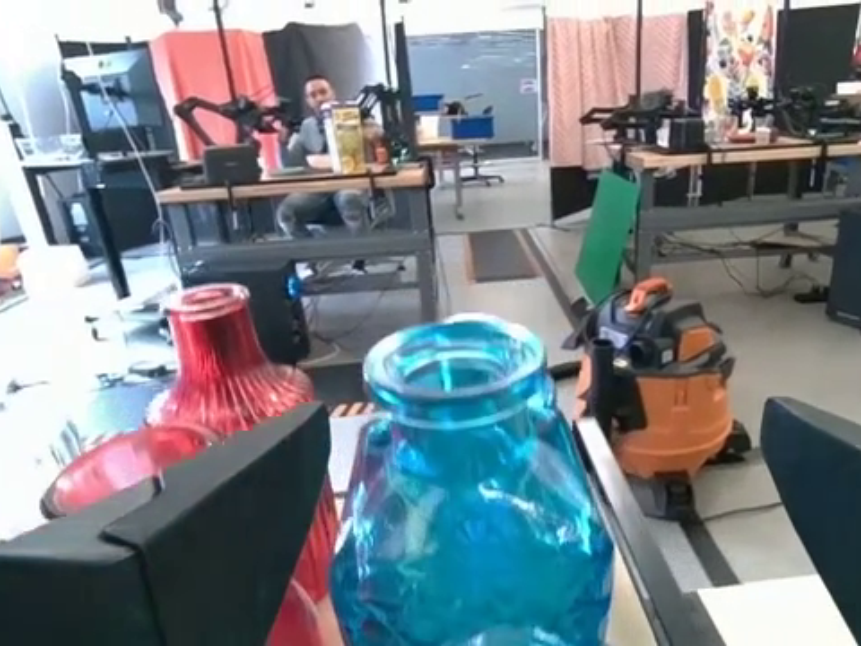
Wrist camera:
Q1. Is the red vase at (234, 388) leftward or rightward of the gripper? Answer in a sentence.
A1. To bring the tool in line with the red vase at (234, 388), nudge it left.

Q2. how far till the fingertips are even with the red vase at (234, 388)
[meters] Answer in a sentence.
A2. Looking down the gripper's axis, the fingertips are behind the red vase at (234, 388) by 0.09 meters.

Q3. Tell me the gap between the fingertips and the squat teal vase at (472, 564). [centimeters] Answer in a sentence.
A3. Measured at the fingertips, my distance to the squat teal vase at (472, 564) is 4 centimeters.

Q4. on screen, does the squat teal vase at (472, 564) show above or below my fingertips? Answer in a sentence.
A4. In the photo, the squat teal vase at (472, 564) is below the fingertips.

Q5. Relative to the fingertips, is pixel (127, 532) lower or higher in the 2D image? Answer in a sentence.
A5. In the 2D image, pixel (127, 532) appears lower than the fingertips.

